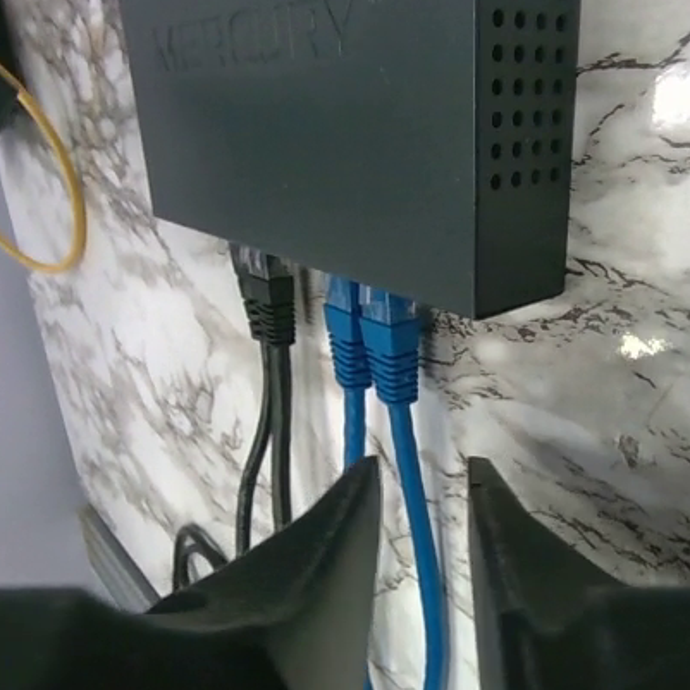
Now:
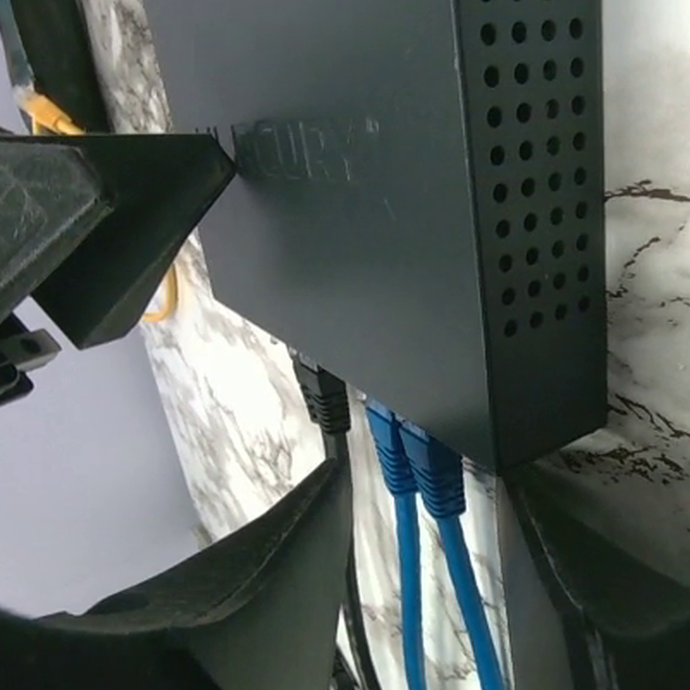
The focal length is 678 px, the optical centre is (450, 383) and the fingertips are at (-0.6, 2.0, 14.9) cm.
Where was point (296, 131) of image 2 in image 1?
[282, 15]
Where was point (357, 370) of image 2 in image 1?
[327, 249]
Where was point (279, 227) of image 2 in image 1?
[247, 129]
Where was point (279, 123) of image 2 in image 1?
[262, 10]
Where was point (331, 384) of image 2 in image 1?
[281, 292]
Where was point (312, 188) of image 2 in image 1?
[293, 74]
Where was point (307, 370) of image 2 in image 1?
[256, 280]
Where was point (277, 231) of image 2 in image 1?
[244, 134]
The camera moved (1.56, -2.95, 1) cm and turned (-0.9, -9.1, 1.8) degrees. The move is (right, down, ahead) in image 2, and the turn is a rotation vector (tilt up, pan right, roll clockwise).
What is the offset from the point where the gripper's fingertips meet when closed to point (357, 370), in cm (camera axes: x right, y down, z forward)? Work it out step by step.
Match in image 1: (327, 249)
Lens distortion: small
Corrected for the turn = (327, 249) rotated by (0.9, 9.1, -1.8) degrees = (432, 242)
Shift in y = 242 - 370 = -128 px
Pixels from centre = 242 - 383 = -141 px
Depth = (focal length × move down - pixels from centre × move ahead) / shift = (678 × (-2.95) - (-141) × 1) / (-128) = (-2000.1 - (-141)) / (-128) = -1859.1 / (-128) = 14.5 cm
Right of the camera = (x - centre x) × depth / focal length = (357 - 450) × 14.5 / 678 = -2.0 cm
Down from the camera = (y - centre y) × depth / focal length = (370 - 383) × 14.5 / 678 = -0.3 cm
Offset = (right, down, depth) - fingertips = (-2.0, -0.3, 14.5) - (-0.6, 2.0, 14.9) = (-1.4, -2.3, -0.4) cm
Between the fingers? maybe
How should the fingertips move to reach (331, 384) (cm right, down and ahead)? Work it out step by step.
Match in image 1: (281, 292)
Lens distortion: small
Corrected for the turn = (281, 292) rotated by (0.9, 9.1, -1.8) degrees = (389, 287)
Shift in y = 287 - 384 = -97 px
Pixels from centre = 287 - 383 = -96 px
Depth = (focal length × move down - pixels from centre × move ahead) / shift = (678 × (-2.95) - (-96) × 1) / (-97) = (-2000.1 - (-96)) / (-97) = -1904.1 / (-97) = 19.6 cm
Right of the camera = (x - centre x) × depth / focal length = (331 - 450) × 19.6 / 678 = -3.4 cm
Down from the camera = (y - centre y) × depth / focal length = (384 - 383) × 19.6 / 678 = 0.0 cm
Offset = (right, down, depth) - fingertips = (-3.4, 0.0, 19.6) - (-0.6, 2.0, 14.9) = (-2.8, -2.0, 4.7) cm
Between the fingers? no
